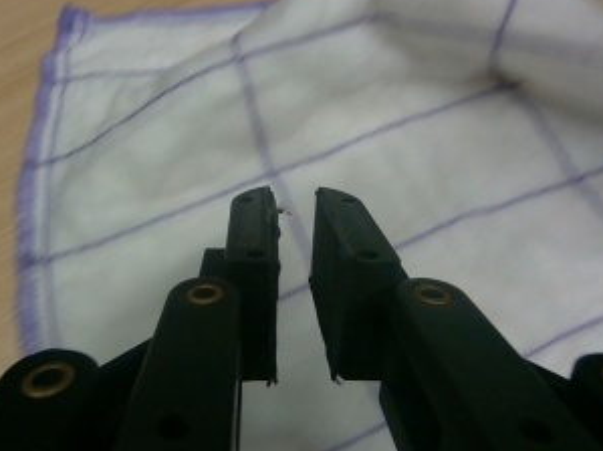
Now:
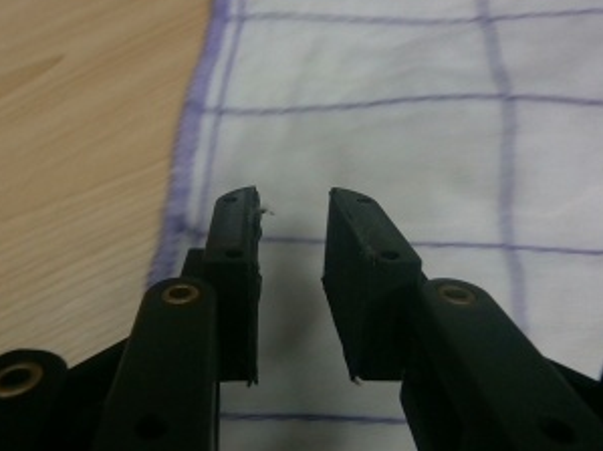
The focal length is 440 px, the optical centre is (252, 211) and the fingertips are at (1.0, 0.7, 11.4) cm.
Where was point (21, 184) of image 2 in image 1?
out of view
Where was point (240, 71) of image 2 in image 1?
[65, 125]
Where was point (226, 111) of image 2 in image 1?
[56, 161]
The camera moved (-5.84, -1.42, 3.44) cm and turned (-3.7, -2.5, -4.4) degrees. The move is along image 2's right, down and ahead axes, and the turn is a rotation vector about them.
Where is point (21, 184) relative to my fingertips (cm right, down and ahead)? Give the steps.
Match in image 1: out of view, so can't triangulate
Depth ~ 14.5 cm
Right of the camera = (x - centre x) * depth / focal length = (21 - 252) * 14.5 / 440 = -7.6 cm
Down from the camera = (y - centre y) * depth / focal length = (184 - 211) * 14.5 / 440 = -0.9 cm
Offset = (right, down, depth) - fingertips = (-7.6, -0.9, 14.5) - (1.0, 0.7, 11.4) = (-8.6, -1.6, 3.1) cm
Between the fingers? no
